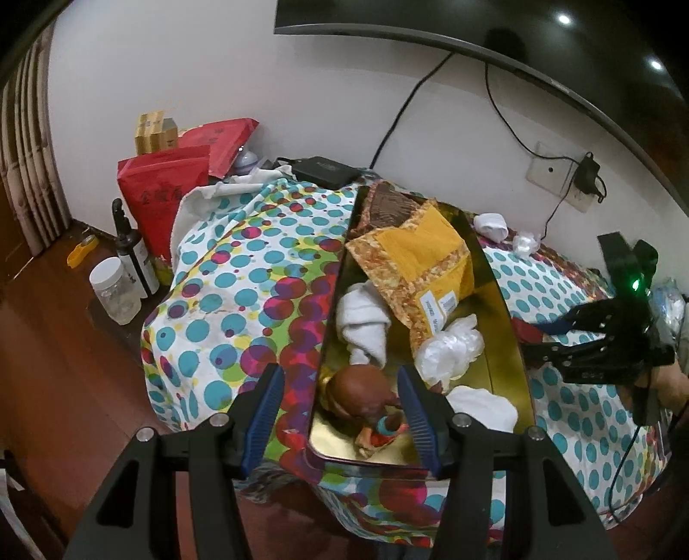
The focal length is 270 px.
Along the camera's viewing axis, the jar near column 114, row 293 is 330 millimeters out.
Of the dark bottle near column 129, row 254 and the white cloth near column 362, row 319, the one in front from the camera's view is the white cloth.
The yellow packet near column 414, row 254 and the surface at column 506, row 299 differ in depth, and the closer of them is the yellow packet near column 414, row 254.
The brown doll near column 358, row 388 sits 153 millimeters from the camera.
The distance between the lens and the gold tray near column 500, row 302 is 215 millimeters.
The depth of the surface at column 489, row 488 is 45 millimeters.
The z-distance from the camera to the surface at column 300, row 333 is 232 millimeters.
